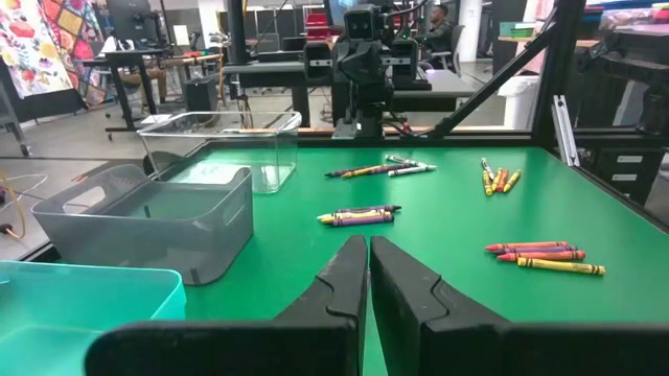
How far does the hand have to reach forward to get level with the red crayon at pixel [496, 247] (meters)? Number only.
0.236
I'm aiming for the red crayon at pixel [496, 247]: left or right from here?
right
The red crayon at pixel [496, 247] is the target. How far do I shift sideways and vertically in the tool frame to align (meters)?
0.165 to the right, 0.131 down
